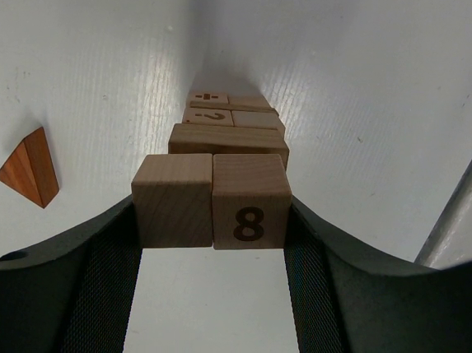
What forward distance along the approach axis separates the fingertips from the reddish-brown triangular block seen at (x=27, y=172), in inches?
2.3
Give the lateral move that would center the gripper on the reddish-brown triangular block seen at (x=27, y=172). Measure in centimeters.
14.3 left
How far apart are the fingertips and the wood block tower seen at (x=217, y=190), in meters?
0.031
